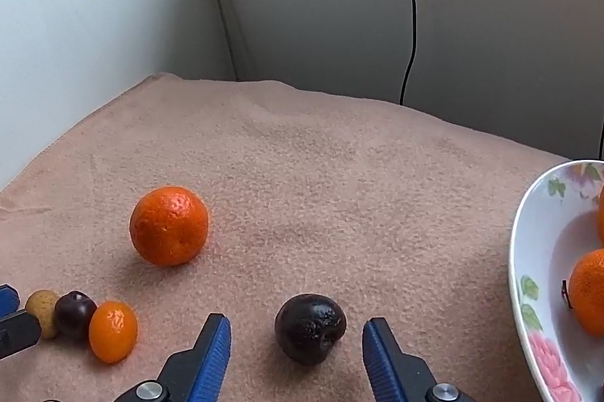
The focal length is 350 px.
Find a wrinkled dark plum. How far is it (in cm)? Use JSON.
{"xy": [311, 329], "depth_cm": 12.2}
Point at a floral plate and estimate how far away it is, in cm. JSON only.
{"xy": [541, 332], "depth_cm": 9.7}
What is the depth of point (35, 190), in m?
0.249
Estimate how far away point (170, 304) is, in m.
0.160
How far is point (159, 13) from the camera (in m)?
0.333
